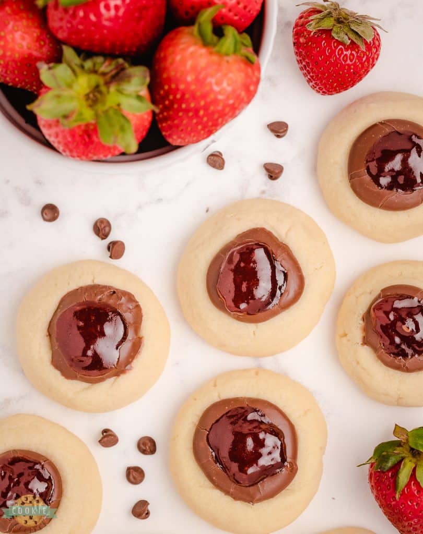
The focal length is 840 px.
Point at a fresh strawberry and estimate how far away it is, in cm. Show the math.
Position in the image: (201, 80)
Endpoints: (173, 143), (226, 26)
Size in pixels = √((226 − 173)² + (143 − 26)²) = 128 px
Physical size ≈ 3.7 cm
Depth = focal length × physical size ÷ size in pixels = 840 × 3.7 ÷ 128 = 24.3 cm
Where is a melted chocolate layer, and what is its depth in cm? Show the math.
Position in the image: (246, 448)
Endpoints: (208, 408), (285, 487)
Size in pixels = √((285 − 208)² + (487 − 408)²) = 110 px
Physical size ≈ 4.2 cm
Depth = focal length × physical size ÷ size in pixels = 840 × 4.2 ÷ 110 = 32.1 cm
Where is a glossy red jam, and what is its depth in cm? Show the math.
Position in the image: (247, 445)
Endpoints: (221, 417), (273, 474)
Size in pixels = √((273 − 221)² + (474 − 417)²) = 77 px
Physical size ≈ 2.9 cm
Depth = focal length × physical size ÷ size in pixels = 840 × 2.9 ÷ 77 = 31.6 cm
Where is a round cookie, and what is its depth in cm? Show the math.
Position in the image: (292, 253)
Endpoints: (203, 337), (310, 218)
Size in pixels = √((310 − 203)² + (337 − 218)²) = 160 px
Physical size ≈ 6.1 cm
Depth = focal length × physical size ÷ size in pixels = 840 × 6.1 ÷ 160 = 32.0 cm
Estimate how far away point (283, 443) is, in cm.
32.0
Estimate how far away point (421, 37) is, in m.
0.330
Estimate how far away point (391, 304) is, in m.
0.322
